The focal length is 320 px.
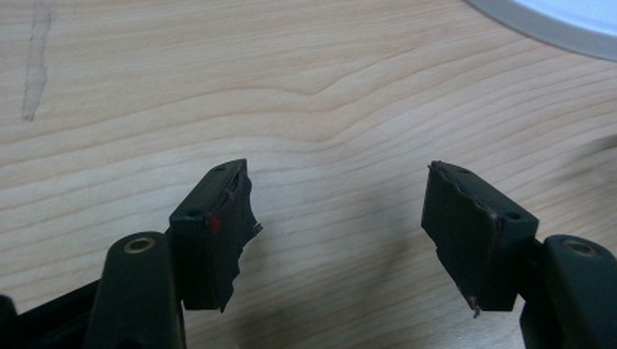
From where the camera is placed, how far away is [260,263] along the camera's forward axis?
0.359 ft

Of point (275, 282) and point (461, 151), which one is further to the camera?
point (461, 151)

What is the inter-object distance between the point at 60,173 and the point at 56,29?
0.086 metres

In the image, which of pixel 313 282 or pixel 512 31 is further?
pixel 512 31

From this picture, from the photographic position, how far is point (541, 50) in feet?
0.514

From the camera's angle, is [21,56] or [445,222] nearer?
[445,222]

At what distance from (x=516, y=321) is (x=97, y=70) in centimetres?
19.6

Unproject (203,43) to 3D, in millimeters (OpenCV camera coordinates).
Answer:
(-51, -65, 155)

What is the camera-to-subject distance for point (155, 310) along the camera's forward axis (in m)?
0.050

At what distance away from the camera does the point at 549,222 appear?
11.7 cm

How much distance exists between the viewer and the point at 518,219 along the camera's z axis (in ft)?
0.221

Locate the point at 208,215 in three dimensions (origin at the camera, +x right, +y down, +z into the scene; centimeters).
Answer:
(-2.1, 0.9, 6.8)

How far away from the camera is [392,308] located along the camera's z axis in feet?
0.341

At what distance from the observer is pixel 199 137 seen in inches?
5.14

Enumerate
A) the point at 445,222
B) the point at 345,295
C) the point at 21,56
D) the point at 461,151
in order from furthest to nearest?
the point at 21,56, the point at 461,151, the point at 345,295, the point at 445,222

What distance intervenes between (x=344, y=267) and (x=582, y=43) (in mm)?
161

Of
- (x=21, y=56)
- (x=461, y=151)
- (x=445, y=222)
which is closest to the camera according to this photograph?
(x=445, y=222)

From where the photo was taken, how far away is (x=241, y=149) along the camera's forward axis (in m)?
0.129

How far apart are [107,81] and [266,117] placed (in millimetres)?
76

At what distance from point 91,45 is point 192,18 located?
5.0cm

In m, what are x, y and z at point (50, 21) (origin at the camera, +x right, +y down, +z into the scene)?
(-0.132, -0.079, 0.162)

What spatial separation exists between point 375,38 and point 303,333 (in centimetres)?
13.6

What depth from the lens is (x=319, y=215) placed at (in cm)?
11.7
